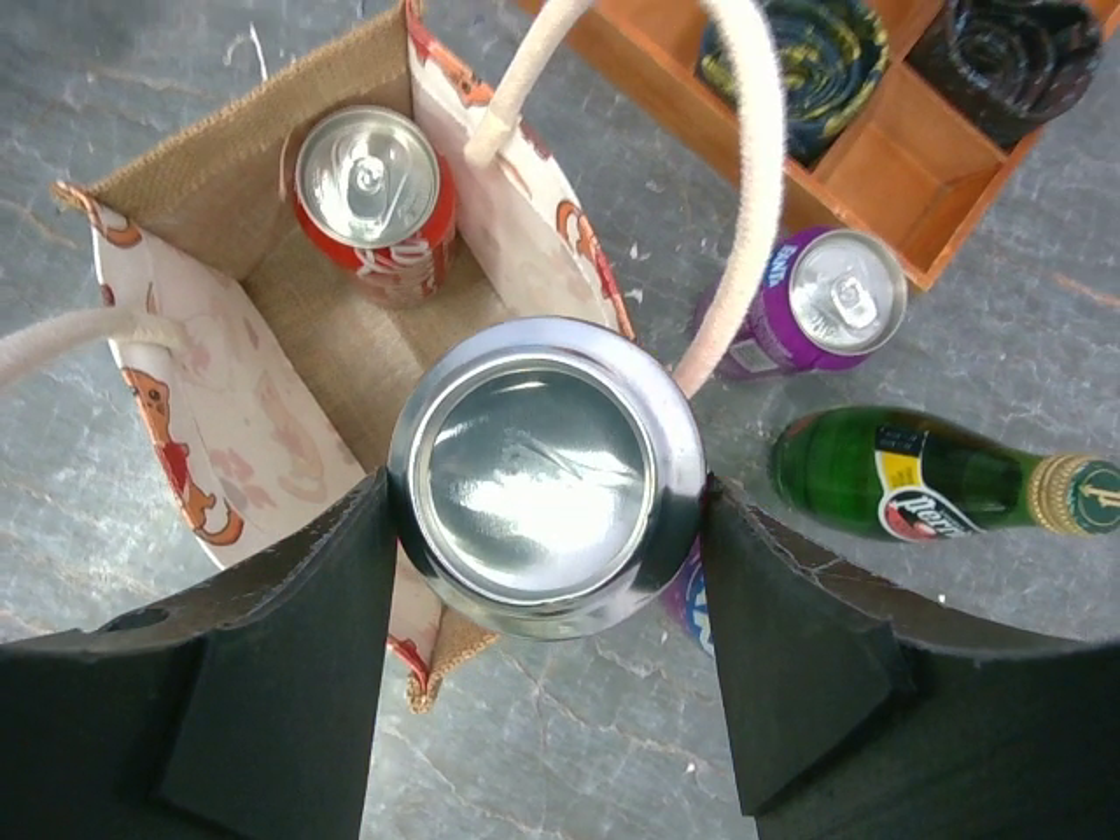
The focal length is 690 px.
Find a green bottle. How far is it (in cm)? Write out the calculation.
Location: (884, 473)
Edge pixels: (941, 538), (949, 424)
Apparent size = sqrt((949 - 941)^2 + (538 - 424)^2) = 114 px
Actual size ≈ 4.8 cm
Distance = focal length * actual size / apparent size = 690 * 4.8 / 114 = 29.1 cm
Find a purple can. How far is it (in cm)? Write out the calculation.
Location: (830, 301)
Edge pixels: (796, 372), (863, 233)
Apparent size = sqrt((863 - 796)^2 + (372 - 233)^2) = 154 px
Actual size ≈ 6.5 cm
Distance = focal length * actual size / apparent size = 690 * 6.5 / 154 = 29.1 cm
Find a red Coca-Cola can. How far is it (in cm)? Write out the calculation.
Location: (375, 188)
Edge pixels: (329, 255), (433, 151)
Apparent size = sqrt((433 - 329)^2 + (255 - 151)^2) = 147 px
Actual size ≈ 5.8 cm
Distance = focal length * actual size / apparent size = 690 * 5.8 / 147 = 27.2 cm
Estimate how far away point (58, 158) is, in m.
0.350
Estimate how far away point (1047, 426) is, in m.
0.429
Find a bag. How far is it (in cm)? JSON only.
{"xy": [270, 377], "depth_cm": 32.9}
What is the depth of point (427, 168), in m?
0.265
